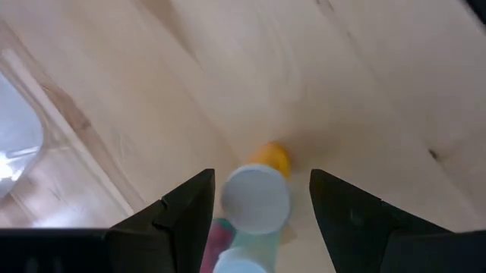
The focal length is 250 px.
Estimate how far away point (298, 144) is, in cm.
14.8
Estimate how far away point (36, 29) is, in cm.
17.5
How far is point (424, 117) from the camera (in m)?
0.131
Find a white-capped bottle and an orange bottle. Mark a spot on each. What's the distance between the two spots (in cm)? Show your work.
White-capped bottle: pixel (257, 199), depth ≈ 9.4 cm
Orange bottle: pixel (271, 158), depth ≈ 12.8 cm
Difference across the image ≈ 1.6 cm
Depth difference = 12.8 − 9.4 = 3.4 cm
Straight-line distance = √(difference across the image² + depth difference²) = √(1.6² + 3.4²) = 3.8 cm
